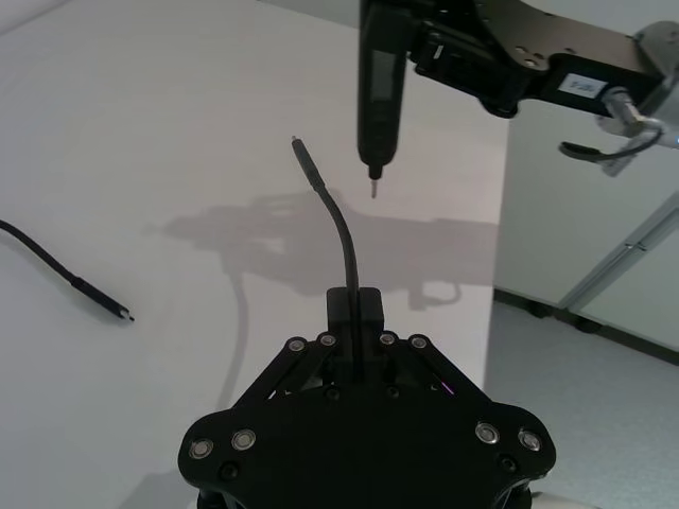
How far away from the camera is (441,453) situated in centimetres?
9.9

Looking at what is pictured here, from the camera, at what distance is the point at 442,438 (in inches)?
4.03

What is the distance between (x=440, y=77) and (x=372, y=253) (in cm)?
13.5

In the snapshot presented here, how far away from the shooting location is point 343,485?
9.2 cm

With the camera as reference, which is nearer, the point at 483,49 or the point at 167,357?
the point at 483,49

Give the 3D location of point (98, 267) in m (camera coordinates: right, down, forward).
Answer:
(-0.149, 0.007, 0.256)

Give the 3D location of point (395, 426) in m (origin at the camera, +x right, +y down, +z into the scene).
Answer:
(0.014, 0.043, 0.106)

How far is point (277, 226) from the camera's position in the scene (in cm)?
29.8

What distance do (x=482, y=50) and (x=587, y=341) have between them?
1.25 m

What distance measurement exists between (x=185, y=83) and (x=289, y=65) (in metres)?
0.11

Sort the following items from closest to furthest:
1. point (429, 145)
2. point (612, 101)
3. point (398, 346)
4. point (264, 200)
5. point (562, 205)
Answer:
point (398, 346) → point (612, 101) → point (264, 200) → point (429, 145) → point (562, 205)

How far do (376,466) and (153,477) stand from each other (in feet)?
0.49

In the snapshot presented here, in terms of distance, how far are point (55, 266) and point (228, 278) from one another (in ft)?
0.33

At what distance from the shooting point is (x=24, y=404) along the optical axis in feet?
0.68

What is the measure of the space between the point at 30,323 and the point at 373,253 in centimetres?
21.1

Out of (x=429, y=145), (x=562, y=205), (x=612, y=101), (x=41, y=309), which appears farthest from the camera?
(x=562, y=205)

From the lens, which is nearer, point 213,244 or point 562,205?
point 213,244

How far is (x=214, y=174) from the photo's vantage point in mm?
320

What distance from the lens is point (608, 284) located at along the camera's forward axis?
3.305 ft

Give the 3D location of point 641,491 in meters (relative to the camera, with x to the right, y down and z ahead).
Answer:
(0.713, 0.554, 0.975)

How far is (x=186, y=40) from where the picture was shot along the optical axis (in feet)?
1.44

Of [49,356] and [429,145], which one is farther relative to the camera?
[429,145]

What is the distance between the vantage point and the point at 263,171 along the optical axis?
0.33m
